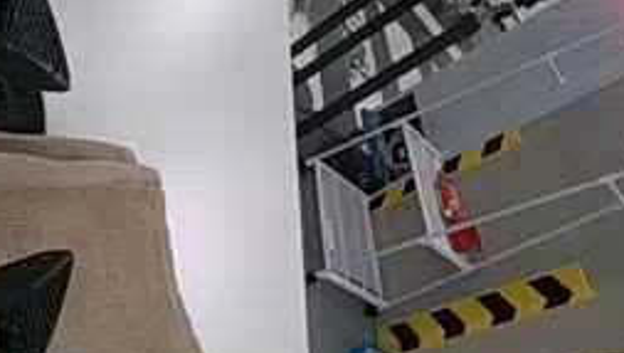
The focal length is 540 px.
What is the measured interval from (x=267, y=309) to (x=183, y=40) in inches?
10.94

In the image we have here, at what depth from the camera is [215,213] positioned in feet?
1.48

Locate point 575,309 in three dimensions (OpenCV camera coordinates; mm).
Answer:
(916, 466, 1966)

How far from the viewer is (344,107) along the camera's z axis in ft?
7.45

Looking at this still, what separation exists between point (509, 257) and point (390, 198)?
64.0 centimetres

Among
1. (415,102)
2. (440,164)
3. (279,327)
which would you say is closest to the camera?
(279,327)

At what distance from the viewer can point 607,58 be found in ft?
6.83

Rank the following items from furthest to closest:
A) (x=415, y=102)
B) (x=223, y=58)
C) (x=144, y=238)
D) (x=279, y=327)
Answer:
1. (x=415, y=102)
2. (x=223, y=58)
3. (x=279, y=327)
4. (x=144, y=238)

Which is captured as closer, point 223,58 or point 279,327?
point 279,327

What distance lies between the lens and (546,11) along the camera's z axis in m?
2.44

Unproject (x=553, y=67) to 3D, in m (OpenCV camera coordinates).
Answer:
(0.905, -0.411, 2.103)

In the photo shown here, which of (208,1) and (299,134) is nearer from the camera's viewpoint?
(208,1)

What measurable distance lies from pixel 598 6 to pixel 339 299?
1.59 m

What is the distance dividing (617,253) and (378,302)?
0.85 meters

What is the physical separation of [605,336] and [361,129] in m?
1.45

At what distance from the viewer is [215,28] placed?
59.3cm

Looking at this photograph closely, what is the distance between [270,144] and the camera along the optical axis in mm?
570

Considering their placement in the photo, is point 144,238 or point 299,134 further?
point 299,134

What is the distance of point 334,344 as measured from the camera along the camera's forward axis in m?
1.97

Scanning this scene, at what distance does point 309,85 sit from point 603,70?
1.29 metres

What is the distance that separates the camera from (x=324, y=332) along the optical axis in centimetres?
194.8

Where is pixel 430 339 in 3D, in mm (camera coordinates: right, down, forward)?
(448, 626, 2117)

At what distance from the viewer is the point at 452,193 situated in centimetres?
201.7
